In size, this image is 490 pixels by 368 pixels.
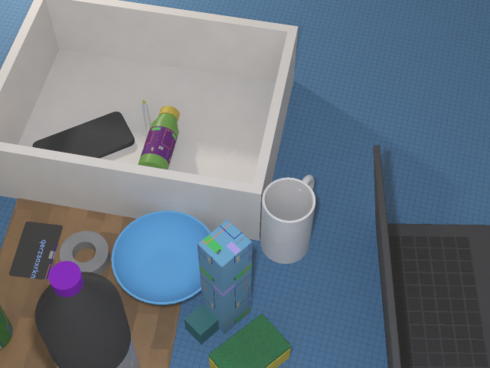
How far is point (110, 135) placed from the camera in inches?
48.14

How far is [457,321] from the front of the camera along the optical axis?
105.7 centimetres

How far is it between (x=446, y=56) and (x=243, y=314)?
569mm

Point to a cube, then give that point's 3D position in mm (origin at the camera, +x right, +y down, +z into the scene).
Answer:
(201, 323), at (-55, 178, 1034)

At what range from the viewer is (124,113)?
1257 mm

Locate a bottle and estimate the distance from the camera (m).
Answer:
(161, 139), 1.173 m

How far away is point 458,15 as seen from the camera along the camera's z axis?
1.38m

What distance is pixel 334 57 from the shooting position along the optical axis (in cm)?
132.6

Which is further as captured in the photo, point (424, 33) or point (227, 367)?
point (424, 33)

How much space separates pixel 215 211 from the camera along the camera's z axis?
1095 millimetres

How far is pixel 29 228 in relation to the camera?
114.2 cm

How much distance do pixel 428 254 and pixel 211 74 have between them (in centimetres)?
45.0

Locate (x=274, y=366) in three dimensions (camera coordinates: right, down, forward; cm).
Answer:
(3.7, 23.0, 102.2)

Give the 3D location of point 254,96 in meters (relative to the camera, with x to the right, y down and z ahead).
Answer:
(0.015, -0.136, 1.275)

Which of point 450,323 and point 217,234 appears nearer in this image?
point 217,234

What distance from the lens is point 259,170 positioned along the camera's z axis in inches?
41.61

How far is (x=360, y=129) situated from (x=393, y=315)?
443 millimetres

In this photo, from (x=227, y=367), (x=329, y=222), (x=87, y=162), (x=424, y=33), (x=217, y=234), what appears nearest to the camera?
(x=217, y=234)

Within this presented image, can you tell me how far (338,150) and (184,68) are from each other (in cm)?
28.7
